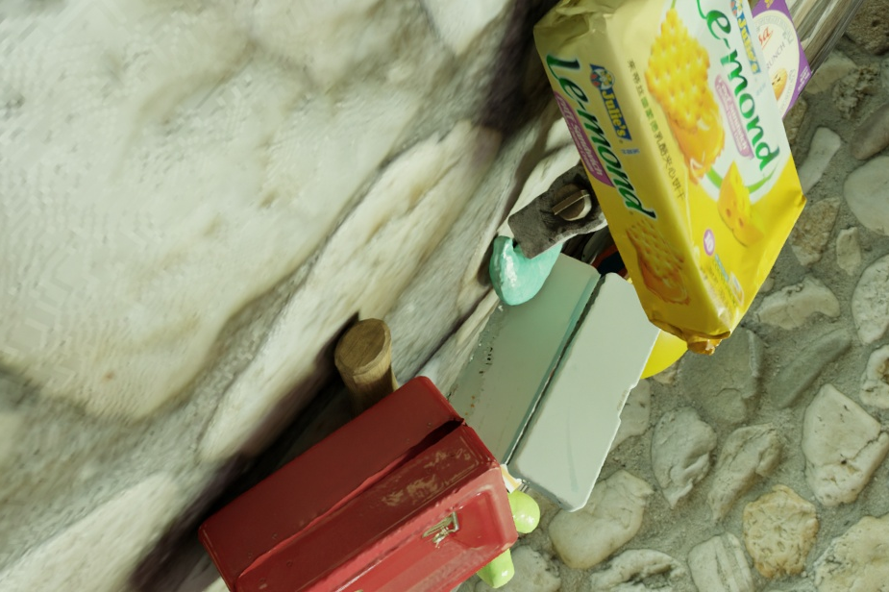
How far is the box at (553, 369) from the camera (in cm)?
71.0
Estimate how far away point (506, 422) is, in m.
0.815
